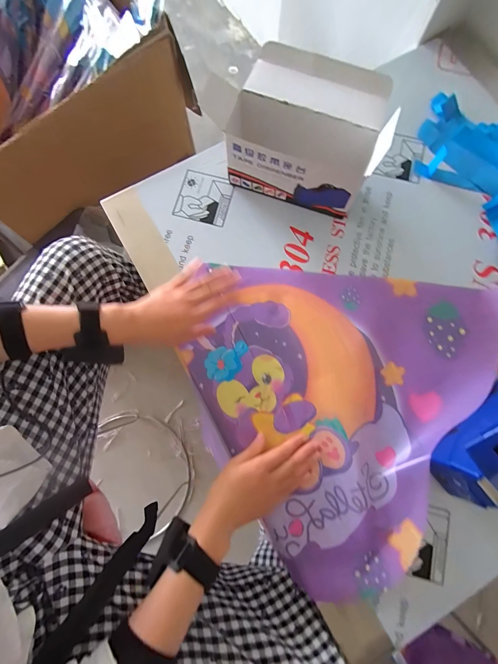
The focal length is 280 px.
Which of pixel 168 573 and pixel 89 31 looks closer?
pixel 168 573

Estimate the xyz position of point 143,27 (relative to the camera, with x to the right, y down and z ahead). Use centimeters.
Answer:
(-25.6, -74.0, 68.3)

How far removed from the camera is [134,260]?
489 millimetres

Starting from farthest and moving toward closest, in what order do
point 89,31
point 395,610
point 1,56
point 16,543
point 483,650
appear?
point 1,56, point 89,31, point 483,650, point 395,610, point 16,543

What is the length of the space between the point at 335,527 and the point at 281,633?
5.89 inches

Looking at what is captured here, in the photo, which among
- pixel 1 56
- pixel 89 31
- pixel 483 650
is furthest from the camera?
pixel 1 56

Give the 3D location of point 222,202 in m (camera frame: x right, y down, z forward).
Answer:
(-0.046, -0.225, 0.489)

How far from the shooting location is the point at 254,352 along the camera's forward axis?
1.442 ft

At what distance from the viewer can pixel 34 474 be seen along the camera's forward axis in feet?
1.105

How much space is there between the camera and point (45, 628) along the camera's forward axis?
11.95 inches

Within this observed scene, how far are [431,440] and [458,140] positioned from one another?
520mm

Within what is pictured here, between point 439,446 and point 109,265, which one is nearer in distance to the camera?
point 439,446

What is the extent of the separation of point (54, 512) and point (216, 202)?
0.503 meters

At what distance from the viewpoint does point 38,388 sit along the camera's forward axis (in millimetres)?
369

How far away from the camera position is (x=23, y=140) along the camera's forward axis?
58.6cm

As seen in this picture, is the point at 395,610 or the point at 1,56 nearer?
the point at 395,610

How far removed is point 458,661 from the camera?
1.575 ft

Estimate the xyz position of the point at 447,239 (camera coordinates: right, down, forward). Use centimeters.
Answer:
(34.3, -15.9, 48.5)

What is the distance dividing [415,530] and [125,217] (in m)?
0.637

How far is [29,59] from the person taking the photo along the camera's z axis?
0.740m

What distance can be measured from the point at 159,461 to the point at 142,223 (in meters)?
0.684

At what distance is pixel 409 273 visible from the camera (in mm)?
471

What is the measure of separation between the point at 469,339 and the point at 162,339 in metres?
0.474
